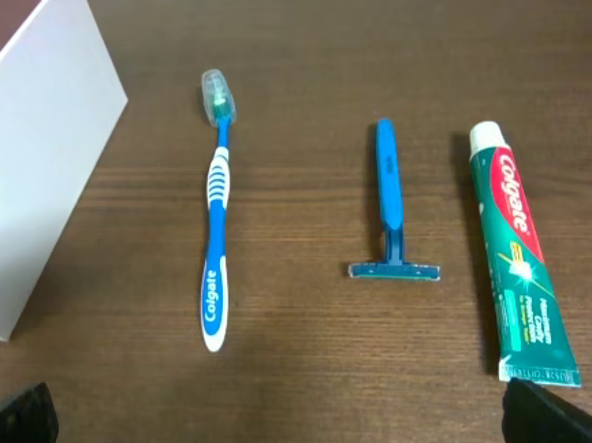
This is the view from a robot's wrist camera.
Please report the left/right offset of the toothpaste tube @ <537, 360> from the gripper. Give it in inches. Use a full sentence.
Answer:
The side-to-side move that centers the gripper on the toothpaste tube @ <537, 360> is 4.5 inches to the right.
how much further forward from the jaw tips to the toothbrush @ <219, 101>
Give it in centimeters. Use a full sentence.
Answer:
The remaining forward travel before the fingers are even with the toothbrush @ <219, 101> is 22.7 centimeters.
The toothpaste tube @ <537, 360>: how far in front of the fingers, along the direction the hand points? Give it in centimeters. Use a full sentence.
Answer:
Looking down the gripper's axis, the fingertips are behind the toothpaste tube @ <537, 360> by 7.8 centimeters.
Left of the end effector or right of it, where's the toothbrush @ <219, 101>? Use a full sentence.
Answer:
Measured against the claw, the toothbrush @ <219, 101> lies left.
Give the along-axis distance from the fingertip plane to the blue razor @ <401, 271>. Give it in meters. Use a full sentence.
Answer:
The fingertips would draw even with the blue razor @ <401, 271> after a forward move of 0.119 meters.
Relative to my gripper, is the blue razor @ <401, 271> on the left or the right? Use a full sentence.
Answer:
From the hand's current position, the blue razor @ <401, 271> is to the right.
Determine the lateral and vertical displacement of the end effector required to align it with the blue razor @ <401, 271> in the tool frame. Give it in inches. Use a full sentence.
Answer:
Aligning the claw with the blue razor @ <401, 271> in the end effector's frame takes 2.5 inches to the right and 1.2 inches down.
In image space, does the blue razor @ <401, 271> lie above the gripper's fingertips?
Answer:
Yes.
